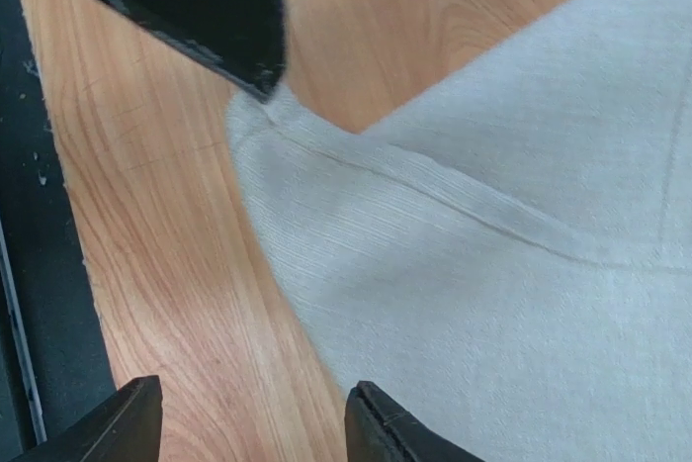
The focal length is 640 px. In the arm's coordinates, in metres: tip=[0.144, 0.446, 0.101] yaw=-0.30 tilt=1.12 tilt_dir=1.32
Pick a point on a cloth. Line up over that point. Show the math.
Cloth: at (578, 257)
Spot straight below the gripper: (280, 425)
Offset right in the image ≈ 0.107 m
Offset up in the image ≈ 0.055 m
Image right, in the arm's axes = (cos(yaw), sin(yaw)) = (cos(-0.30), sin(-0.30)) = (0.955, -0.296)
Image up, in the arm's axes = (-sin(yaw), cos(yaw)) = (0.296, 0.955)
Move = offset right · image right + offset up · image up = 0.107 · (0.955, -0.296) + 0.055 · (0.296, 0.955) = (0.118, 0.021) m
Target = tip + move = (0.144, 0.446) + (0.118, 0.021) = (0.262, 0.467) m
Distance to move = √(0.118² + 0.021²) = 0.120 m
Lined up before the move (within 0.02 m)? 0.120 ≥ 0.02, so no
